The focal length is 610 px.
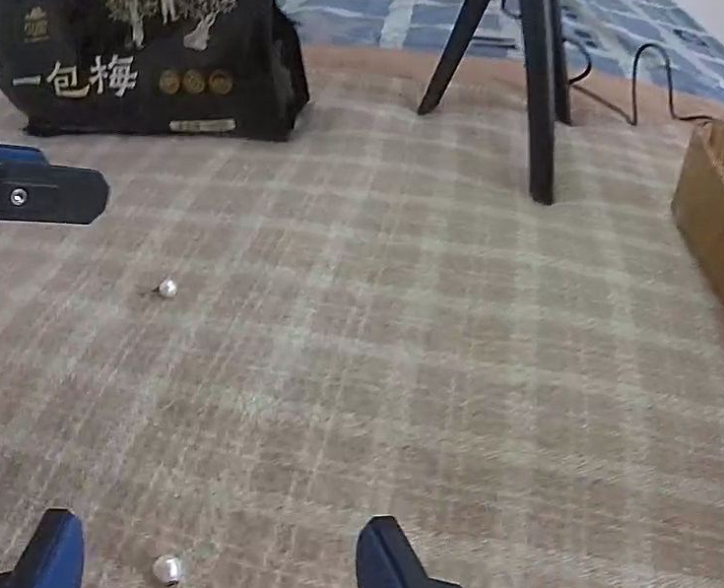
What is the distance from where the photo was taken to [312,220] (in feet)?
1.046

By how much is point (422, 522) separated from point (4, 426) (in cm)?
16.4

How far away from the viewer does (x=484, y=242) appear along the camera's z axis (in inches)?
12.15

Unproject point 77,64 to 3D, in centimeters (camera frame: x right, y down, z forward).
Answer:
(-19.6, -17.4, 38.5)

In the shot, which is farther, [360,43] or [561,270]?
[360,43]

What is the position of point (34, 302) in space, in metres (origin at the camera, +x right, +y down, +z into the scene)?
(-0.157, 0.002, 0.264)

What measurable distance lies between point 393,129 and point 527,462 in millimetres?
269

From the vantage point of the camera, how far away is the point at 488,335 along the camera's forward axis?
0.255 meters

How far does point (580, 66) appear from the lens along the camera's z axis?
0.614m

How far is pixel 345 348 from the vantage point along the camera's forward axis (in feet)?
0.804

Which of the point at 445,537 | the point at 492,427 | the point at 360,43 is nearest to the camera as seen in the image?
the point at 445,537

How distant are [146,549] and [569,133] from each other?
0.397m

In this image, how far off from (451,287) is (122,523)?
0.176 metres

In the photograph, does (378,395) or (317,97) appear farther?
(317,97)

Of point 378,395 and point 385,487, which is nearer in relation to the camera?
point 385,487

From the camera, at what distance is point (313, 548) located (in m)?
0.177

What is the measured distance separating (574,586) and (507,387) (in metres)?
0.084

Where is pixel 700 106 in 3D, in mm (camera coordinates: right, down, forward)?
(341, -186, 508)

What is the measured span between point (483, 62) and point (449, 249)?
311 millimetres

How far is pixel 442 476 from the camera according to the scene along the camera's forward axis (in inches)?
7.86

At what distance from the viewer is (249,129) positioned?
396 millimetres

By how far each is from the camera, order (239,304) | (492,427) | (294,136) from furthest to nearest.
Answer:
(294,136) → (239,304) → (492,427)

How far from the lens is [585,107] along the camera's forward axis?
470mm
